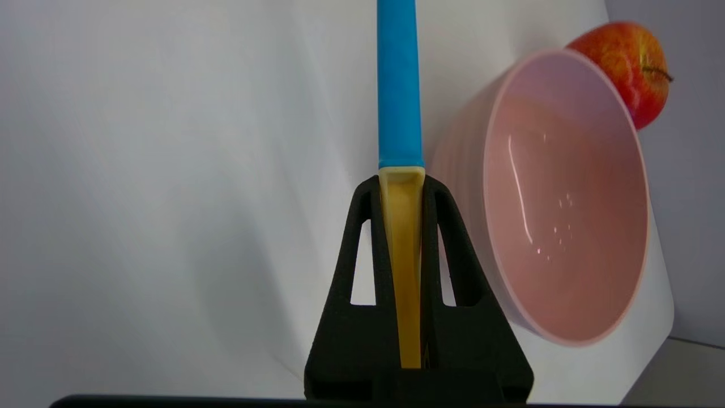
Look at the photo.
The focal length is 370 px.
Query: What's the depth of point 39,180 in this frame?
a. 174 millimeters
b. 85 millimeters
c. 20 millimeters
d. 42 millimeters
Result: a
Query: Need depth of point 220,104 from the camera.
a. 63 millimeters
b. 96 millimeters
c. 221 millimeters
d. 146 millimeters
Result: c
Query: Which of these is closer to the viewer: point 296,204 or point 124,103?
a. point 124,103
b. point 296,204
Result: a
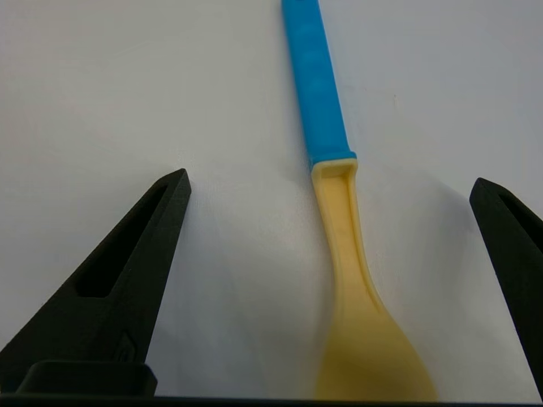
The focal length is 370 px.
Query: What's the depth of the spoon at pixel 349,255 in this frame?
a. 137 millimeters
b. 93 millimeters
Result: a
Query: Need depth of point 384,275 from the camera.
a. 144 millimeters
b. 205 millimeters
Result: a
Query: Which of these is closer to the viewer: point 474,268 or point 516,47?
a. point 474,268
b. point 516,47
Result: a
